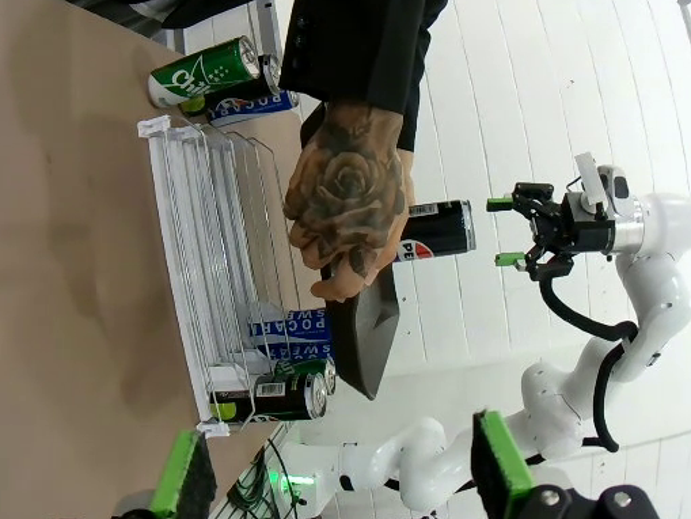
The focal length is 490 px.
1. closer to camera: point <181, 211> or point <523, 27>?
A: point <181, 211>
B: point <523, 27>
A
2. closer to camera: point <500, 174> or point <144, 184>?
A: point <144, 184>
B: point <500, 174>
A
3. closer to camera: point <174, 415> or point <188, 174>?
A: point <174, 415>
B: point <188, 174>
A
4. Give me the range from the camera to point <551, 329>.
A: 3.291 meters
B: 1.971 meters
B
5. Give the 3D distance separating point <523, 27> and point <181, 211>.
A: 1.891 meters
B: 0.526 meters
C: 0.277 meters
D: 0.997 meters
A
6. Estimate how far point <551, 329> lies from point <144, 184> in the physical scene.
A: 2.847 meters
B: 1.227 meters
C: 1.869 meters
C
